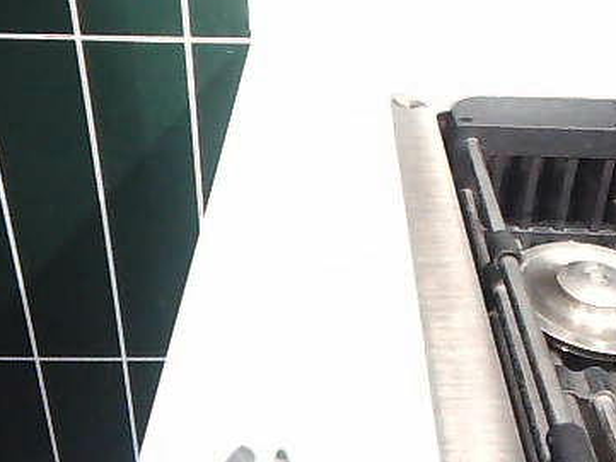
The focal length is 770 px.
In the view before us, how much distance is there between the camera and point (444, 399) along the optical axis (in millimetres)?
246

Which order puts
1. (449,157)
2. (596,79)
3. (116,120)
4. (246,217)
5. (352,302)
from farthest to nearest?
(116,120) > (596,79) > (449,157) > (246,217) > (352,302)

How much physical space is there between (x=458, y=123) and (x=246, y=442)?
0.763 feet

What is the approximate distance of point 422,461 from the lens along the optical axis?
0.23 metres

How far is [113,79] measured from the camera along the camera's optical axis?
571 millimetres

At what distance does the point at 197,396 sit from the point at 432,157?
184 millimetres

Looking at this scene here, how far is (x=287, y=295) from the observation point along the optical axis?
11.42 inches

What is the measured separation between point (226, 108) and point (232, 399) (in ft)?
1.20

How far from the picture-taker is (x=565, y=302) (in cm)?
37.5

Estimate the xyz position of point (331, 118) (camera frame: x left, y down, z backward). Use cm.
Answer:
(-1.3, -6.2, -42.0)

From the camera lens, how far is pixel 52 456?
786mm

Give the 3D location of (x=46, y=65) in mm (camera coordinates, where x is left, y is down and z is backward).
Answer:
(191, -121, -567)

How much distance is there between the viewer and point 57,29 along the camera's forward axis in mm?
552

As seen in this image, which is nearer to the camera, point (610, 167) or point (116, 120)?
point (610, 167)

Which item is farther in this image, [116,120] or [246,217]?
[116,120]

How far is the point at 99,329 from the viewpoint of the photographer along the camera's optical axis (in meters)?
0.70

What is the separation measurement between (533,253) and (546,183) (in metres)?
0.04

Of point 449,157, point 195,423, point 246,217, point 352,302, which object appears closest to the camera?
point 195,423

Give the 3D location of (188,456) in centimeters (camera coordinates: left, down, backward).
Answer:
(3.4, 6.4, -23.0)

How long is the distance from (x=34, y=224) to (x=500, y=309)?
447 millimetres

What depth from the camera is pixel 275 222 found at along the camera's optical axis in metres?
0.33

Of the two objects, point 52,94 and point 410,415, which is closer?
point 410,415

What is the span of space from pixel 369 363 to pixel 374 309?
0.03 meters
